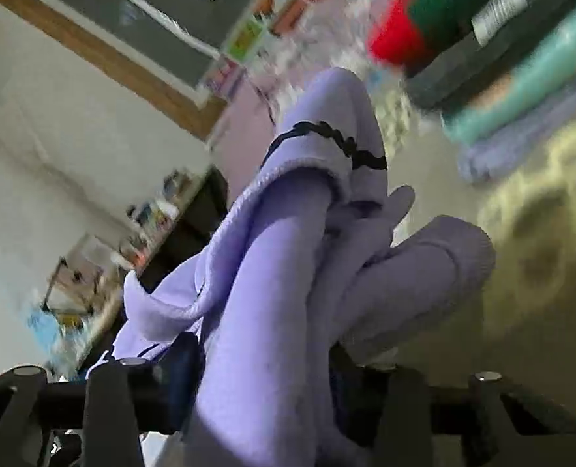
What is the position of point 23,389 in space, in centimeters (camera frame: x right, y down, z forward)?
(-4.7, 2.8, 7.5)

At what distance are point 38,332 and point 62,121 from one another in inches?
41.79

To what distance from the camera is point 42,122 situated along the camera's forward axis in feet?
7.301

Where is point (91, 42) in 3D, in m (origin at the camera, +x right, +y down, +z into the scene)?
(-0.872, -0.862, 1.940)

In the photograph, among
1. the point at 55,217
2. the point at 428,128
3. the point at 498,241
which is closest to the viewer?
the point at 498,241

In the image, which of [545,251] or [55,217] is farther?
[55,217]

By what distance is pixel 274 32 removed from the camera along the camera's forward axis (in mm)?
1702

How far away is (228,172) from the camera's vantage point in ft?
6.707

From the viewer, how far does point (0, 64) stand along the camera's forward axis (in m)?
2.060

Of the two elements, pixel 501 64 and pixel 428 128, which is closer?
pixel 501 64

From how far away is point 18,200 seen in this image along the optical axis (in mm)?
2200

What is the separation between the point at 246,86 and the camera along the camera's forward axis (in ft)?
5.602

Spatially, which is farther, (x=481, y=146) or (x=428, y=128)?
(x=428, y=128)

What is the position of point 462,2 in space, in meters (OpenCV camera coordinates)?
(0.125, -0.161, 0.298)

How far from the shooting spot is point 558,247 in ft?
0.804

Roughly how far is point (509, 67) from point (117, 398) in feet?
1.128

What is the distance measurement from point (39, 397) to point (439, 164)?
45.3 cm

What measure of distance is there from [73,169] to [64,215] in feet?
0.820

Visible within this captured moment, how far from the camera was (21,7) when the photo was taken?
72.94 inches

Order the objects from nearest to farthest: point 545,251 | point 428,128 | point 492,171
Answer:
point 545,251
point 492,171
point 428,128

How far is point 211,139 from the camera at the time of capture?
2.066 m

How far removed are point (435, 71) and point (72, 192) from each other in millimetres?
2445

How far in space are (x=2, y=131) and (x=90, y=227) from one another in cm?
77.1
